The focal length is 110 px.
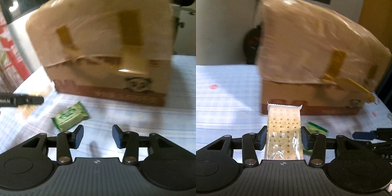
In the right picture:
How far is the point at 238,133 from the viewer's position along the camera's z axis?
0.592 feet

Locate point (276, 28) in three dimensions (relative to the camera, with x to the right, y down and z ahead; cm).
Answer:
(-2.1, -8.8, 12.2)

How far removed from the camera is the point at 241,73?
0.33 m

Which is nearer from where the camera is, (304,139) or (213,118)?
(304,139)

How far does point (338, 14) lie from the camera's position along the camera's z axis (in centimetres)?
11.5

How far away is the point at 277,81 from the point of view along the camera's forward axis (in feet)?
0.57

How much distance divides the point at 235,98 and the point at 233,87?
0.05m

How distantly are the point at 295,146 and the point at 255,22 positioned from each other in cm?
156.4

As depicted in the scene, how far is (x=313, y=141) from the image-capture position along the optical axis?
10.1 cm

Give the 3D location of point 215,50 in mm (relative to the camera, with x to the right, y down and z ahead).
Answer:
(-782, -497, 868)

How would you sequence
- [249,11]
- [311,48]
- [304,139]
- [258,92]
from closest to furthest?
[304,139] → [311,48] → [258,92] → [249,11]

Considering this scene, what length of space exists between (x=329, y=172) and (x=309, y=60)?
0.15 meters

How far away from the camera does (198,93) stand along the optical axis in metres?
0.22

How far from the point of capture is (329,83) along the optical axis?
0.638ft

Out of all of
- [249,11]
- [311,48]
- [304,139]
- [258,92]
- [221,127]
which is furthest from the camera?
[249,11]

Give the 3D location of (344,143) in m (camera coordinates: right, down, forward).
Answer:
(0.043, 0.038, 0.084)

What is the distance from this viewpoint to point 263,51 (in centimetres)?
14.2

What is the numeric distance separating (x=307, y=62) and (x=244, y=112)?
161 millimetres

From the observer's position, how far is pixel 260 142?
95 mm

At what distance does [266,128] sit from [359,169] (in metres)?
0.11

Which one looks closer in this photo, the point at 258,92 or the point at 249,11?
the point at 258,92

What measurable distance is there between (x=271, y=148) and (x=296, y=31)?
0.481 ft
